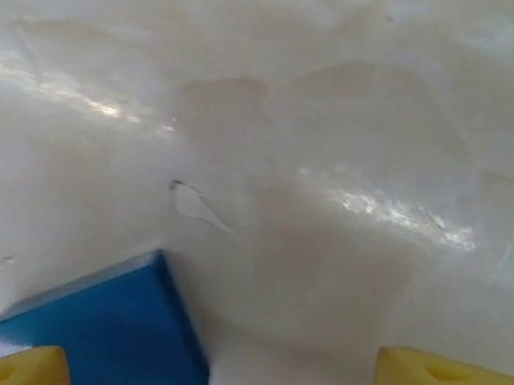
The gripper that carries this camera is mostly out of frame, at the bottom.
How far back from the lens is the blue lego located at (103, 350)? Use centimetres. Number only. 10.8
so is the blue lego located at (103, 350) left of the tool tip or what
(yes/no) Yes.
